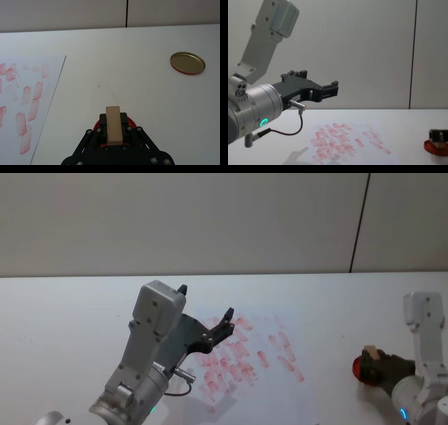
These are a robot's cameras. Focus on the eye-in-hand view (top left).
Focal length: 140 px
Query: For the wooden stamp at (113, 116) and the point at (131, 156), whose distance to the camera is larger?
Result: The wooden stamp at (113, 116).
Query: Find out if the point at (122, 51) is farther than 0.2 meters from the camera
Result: Yes.
